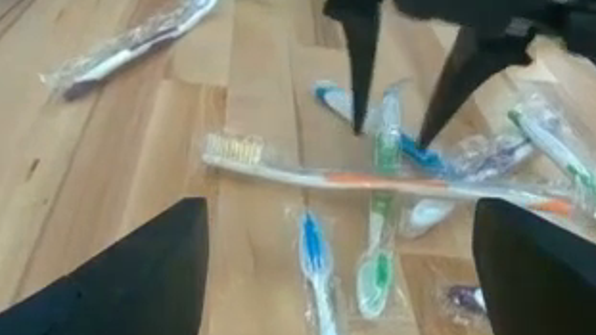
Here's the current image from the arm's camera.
Query: Looking at this photo, what's the depth of the surface at (253,20)?
Result: About 50.6 cm.
Query: Between the surface at (566,240) and the surface at (133,213), what's closest to the camera?
Result: The surface at (566,240).
Query: Which of the two, the surface at (12,73) or the surface at (583,71), is further from the camera?
Result: The surface at (583,71).
